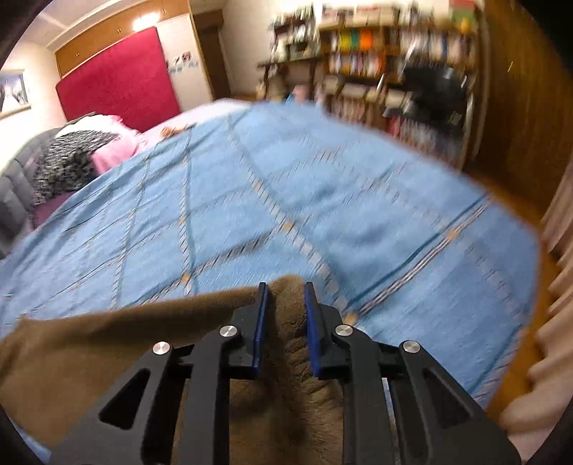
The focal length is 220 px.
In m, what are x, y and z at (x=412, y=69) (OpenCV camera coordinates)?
(0.785, -1.008, 0.883)

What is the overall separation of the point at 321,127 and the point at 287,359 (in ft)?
1.518

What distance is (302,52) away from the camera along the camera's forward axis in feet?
6.665

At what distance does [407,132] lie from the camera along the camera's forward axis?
1530 millimetres

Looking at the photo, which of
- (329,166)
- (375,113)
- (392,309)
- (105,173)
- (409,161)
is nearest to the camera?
(392,309)

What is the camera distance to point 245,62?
3315 mm

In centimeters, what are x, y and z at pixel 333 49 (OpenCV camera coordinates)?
(50.3, -188.0, 161.1)

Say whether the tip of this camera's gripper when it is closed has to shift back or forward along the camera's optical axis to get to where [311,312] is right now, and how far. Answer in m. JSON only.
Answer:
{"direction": "back", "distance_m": 0.039}

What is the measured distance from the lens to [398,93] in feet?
4.381

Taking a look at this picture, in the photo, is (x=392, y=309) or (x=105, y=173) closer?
(x=392, y=309)

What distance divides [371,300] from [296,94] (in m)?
2.820

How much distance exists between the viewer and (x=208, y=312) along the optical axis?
0.141 m

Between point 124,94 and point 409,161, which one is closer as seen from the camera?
point 409,161

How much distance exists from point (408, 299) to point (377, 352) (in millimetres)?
111

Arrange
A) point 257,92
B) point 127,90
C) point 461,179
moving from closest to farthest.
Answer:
point 461,179, point 127,90, point 257,92

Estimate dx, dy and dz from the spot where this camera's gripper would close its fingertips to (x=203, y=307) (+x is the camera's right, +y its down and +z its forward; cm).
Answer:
(-5.8, 1.5, 1.4)

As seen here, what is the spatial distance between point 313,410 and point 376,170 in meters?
0.283

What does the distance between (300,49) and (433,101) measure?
2071mm

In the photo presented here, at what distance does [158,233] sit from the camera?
11.87 inches

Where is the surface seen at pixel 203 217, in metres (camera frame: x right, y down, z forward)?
(-0.116, -0.024, 0.301)

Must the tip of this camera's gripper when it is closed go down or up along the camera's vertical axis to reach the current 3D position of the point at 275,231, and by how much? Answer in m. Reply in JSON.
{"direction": "up", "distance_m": 0.039}

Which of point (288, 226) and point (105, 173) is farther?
point (105, 173)

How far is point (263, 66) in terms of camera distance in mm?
2445

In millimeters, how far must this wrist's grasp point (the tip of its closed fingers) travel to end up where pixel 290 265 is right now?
72

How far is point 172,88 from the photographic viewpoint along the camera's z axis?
2.385 m

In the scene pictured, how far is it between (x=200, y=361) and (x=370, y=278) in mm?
152

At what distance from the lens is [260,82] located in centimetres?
287.8
